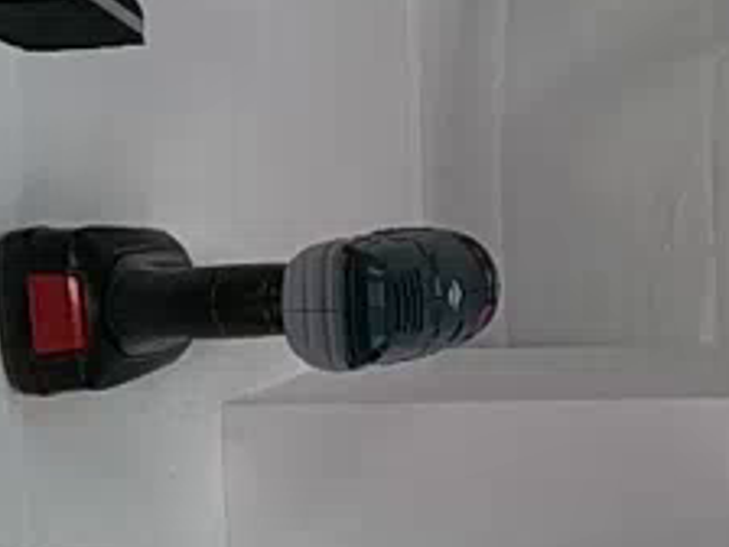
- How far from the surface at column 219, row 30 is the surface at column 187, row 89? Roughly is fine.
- About 7 cm apart.
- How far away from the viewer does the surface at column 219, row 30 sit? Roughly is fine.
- The depth is 47 cm.
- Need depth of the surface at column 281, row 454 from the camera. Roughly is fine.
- It's 43 cm away.
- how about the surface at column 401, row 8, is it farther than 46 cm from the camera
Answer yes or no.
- Yes
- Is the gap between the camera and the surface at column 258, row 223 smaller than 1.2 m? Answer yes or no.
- Yes
